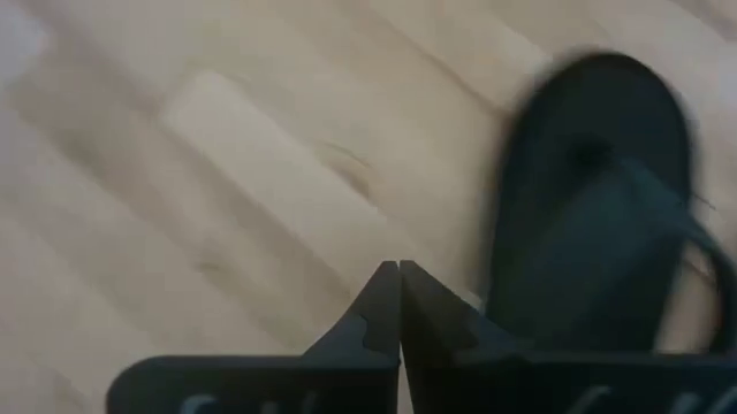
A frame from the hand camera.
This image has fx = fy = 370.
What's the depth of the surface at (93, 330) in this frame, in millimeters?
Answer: The surface at (93, 330) sits about 211 mm away.
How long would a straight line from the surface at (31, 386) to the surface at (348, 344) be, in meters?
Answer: Straight line: 0.248 m.
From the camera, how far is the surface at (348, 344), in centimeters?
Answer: 6.1 cm, roughly.
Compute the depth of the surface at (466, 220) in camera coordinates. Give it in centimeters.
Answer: About 21.7 cm.
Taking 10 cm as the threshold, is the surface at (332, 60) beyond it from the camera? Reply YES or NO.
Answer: YES.
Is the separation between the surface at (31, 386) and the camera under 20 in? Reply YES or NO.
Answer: YES.
